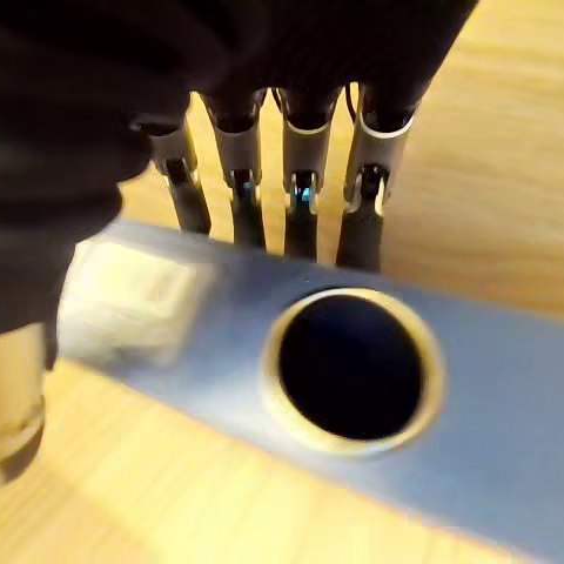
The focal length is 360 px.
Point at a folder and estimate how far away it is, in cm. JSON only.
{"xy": [505, 423], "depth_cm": 9.3}
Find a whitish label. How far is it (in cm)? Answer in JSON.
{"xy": [123, 308], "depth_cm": 14.5}
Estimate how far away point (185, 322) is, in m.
0.133
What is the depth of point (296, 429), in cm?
8.2
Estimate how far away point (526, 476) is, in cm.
8.9
